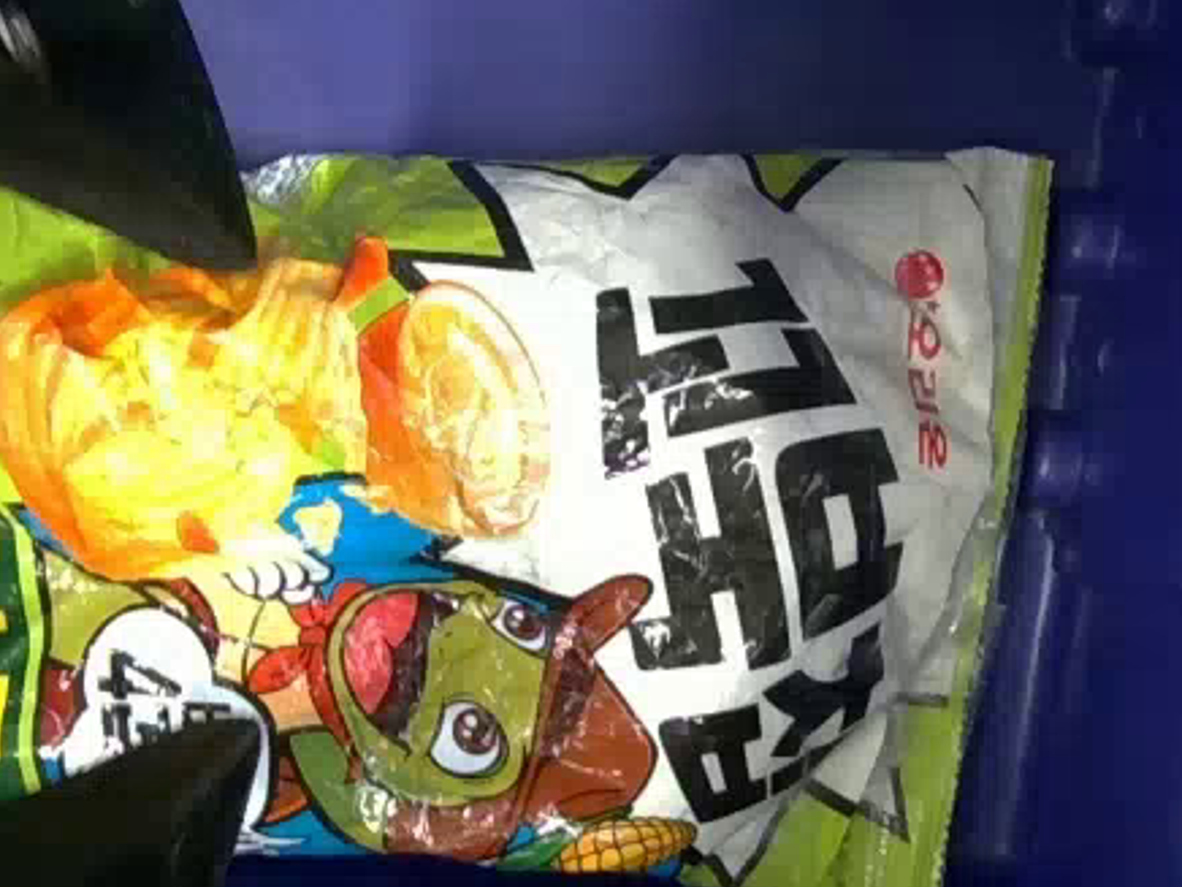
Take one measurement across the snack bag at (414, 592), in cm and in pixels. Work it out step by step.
Real size ≈ 13.1 cm
Edge pixels: (399, 851), (441, 161)
Apparent size = √((441 − 399)² + (851 − 161)²) = 691 px
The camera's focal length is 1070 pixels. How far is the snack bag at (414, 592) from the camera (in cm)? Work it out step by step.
Distance = focal length × real size / apparent size = 1070 × 13.1 / 691 = 20.3 cm
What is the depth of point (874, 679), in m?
0.219
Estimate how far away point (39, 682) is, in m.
0.191
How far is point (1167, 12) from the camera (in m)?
0.224
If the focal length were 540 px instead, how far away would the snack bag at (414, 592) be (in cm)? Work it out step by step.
Distance = focal length × real size / apparent size = 540 × 13.1 / 691 = 10.2 cm
